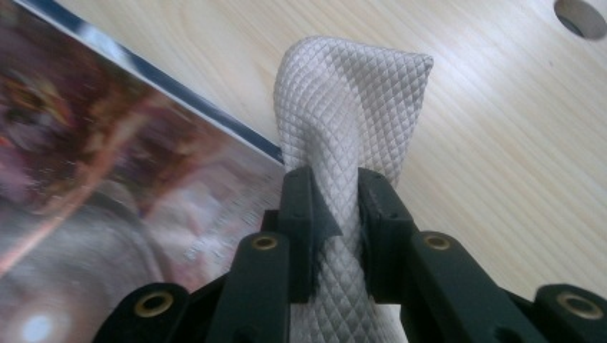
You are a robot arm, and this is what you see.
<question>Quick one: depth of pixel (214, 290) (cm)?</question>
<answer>6.6 centimeters</answer>
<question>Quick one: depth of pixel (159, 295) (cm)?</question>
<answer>5.9 centimeters</answer>
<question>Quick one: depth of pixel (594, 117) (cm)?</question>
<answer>22.2 centimeters</answer>
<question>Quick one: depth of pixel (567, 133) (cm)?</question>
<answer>21.1 centimeters</answer>
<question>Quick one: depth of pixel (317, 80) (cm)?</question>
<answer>10.5 centimeters</answer>
